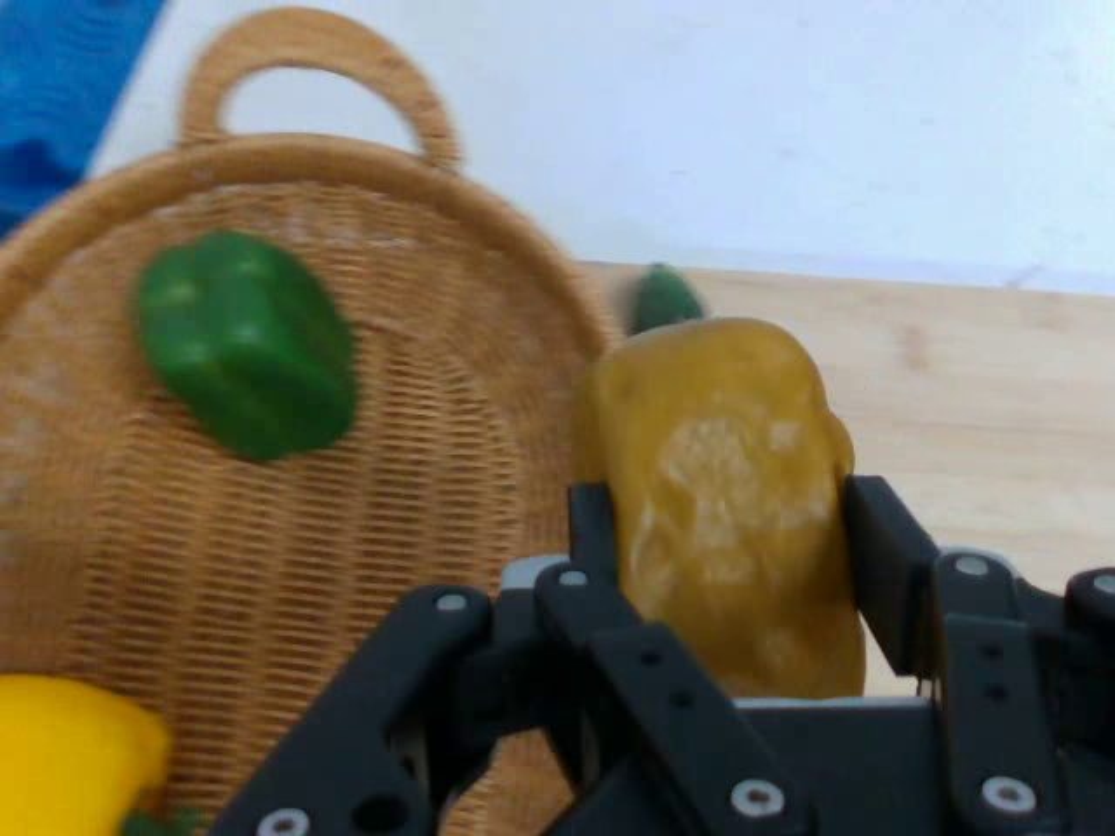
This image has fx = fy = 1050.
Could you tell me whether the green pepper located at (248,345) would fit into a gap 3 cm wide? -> no
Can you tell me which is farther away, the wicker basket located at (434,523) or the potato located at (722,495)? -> the wicker basket
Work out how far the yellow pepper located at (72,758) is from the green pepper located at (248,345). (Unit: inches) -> roughly 5.7 in
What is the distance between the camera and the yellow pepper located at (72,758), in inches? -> roughly 13.2 in
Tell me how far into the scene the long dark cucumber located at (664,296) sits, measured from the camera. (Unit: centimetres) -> roughly 44.4 cm
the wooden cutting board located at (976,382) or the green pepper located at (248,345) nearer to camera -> the green pepper
